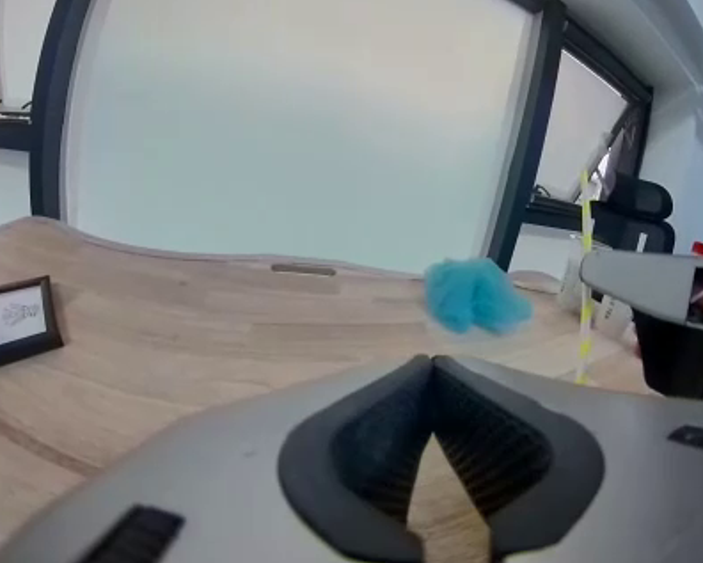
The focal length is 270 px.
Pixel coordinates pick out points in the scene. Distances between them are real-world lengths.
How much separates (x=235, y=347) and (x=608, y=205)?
1144 millimetres

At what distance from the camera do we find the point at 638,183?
1.942 feet

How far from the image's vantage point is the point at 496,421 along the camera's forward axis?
7.0cm

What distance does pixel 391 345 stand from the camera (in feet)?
1.160

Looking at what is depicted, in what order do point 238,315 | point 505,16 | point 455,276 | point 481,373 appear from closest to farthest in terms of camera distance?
point 481,373
point 238,315
point 455,276
point 505,16

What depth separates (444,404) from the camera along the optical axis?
101 millimetres

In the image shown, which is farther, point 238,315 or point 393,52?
point 393,52

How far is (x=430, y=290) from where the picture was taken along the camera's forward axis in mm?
439

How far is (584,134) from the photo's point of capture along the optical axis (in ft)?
3.005

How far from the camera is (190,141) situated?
0.704 m

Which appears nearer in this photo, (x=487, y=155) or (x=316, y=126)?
(x=316, y=126)

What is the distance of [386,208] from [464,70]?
56.8 cm

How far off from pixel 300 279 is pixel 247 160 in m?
0.493

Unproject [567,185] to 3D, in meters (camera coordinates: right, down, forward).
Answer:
(1.206, -0.503, 1.117)

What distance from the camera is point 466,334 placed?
1.259 ft

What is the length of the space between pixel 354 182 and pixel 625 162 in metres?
1.547

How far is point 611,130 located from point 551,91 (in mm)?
828

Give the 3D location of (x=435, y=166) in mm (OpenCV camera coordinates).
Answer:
(280, -394, 823)

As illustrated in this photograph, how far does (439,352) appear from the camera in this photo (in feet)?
1.135

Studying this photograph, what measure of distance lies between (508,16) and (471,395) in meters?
1.216

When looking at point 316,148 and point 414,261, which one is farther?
point 414,261

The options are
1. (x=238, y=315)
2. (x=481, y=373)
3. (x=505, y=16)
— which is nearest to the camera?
(x=481, y=373)

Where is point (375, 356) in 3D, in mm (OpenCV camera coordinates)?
(27, 91, 332)
